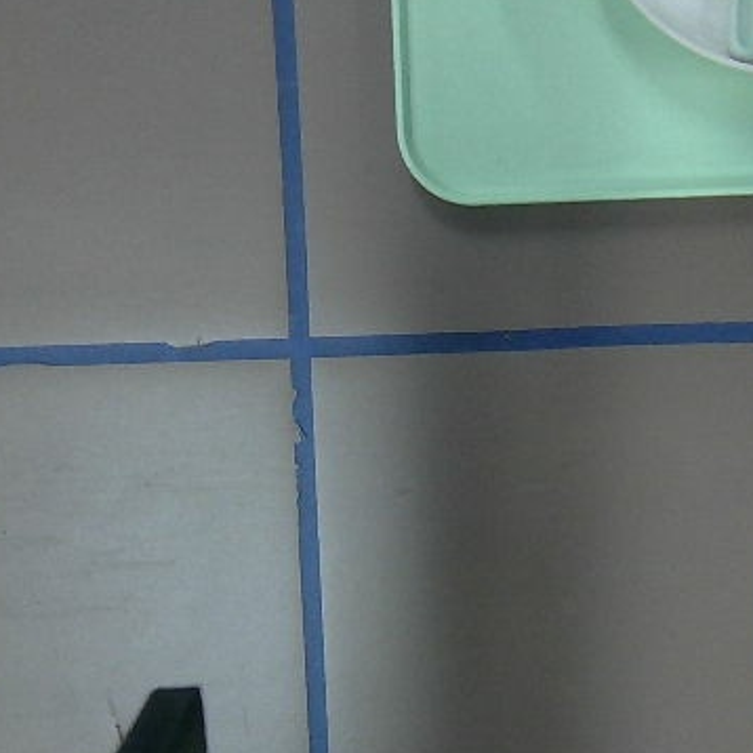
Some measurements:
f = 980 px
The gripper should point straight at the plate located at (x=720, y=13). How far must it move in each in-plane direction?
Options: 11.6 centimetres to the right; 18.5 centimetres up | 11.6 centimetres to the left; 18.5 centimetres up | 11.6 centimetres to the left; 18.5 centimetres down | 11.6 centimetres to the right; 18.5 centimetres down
11.6 centimetres to the right; 18.5 centimetres up
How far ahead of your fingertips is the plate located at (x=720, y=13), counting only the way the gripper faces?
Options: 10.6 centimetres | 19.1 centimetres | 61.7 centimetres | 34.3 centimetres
34.3 centimetres
